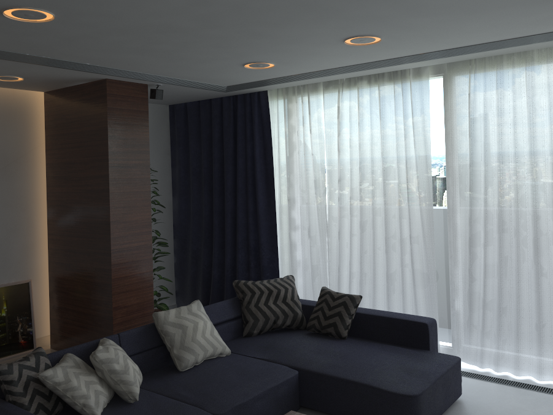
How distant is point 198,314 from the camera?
4.12m

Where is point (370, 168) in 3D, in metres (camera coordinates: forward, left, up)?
(5.12, -0.89, 0.37)

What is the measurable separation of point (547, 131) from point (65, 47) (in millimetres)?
3569

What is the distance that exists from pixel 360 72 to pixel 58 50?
8.29ft

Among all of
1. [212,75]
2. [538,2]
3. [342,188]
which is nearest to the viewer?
[538,2]

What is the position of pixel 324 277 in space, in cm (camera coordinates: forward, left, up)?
(550, -48, -70)

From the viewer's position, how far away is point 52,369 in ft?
10.3

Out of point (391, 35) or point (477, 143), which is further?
point (477, 143)

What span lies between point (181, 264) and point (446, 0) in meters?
4.76

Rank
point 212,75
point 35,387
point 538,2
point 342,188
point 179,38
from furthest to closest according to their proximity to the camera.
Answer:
1. point 342,188
2. point 212,75
3. point 179,38
4. point 35,387
5. point 538,2

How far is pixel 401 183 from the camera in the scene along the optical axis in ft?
16.1

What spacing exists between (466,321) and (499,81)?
6.54ft

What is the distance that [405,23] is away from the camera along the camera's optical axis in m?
3.21

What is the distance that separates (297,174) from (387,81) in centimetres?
135

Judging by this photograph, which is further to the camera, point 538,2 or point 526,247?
point 526,247

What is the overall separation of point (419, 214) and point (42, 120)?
3837 mm

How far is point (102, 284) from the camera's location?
4.93 meters

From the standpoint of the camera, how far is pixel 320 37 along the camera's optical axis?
137 inches

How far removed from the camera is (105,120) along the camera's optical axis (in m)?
4.77

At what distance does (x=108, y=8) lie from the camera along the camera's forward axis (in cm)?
278

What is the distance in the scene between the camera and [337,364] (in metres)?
3.87

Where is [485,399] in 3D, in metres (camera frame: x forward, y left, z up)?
(3.99, -1.50, -1.37)

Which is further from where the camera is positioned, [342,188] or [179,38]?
[342,188]
